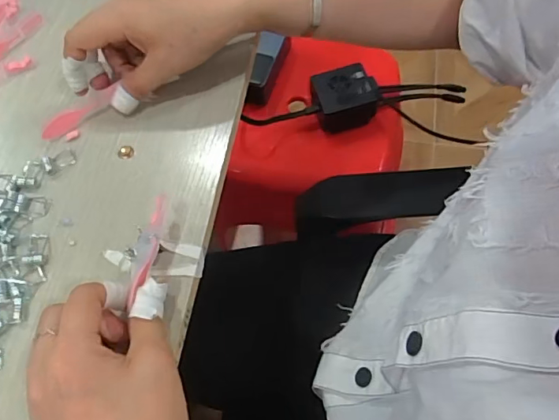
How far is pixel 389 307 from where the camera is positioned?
14.70 inches

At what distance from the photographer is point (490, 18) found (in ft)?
1.112

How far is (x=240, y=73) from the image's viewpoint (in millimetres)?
377

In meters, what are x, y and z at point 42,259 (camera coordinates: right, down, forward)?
(-0.159, 0.033, 0.313)

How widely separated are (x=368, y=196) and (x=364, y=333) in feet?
0.439

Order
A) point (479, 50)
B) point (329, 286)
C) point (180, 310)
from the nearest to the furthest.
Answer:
point (180, 310) → point (479, 50) → point (329, 286)

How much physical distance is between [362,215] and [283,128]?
0.923 feet

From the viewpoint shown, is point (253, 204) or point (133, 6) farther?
point (253, 204)

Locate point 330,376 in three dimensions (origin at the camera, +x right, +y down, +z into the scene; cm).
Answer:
(3.9, 12.7, 37.4)

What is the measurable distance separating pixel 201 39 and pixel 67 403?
234 millimetres

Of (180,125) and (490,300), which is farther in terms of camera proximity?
(180,125)

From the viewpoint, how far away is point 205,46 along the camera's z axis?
32.7cm

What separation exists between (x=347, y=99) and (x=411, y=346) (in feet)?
1.401

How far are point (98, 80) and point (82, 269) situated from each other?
151 mm

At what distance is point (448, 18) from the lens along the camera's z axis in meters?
0.376

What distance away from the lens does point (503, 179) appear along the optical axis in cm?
26.4

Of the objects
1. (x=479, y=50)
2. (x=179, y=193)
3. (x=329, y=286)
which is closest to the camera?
(x=179, y=193)

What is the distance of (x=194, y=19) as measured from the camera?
0.313 m

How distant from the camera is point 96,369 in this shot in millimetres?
229

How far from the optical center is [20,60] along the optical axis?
38.9 cm

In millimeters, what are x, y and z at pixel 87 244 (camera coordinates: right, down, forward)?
(-130, 23, 318)

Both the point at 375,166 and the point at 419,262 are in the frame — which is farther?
the point at 375,166

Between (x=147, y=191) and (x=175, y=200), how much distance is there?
2.3cm
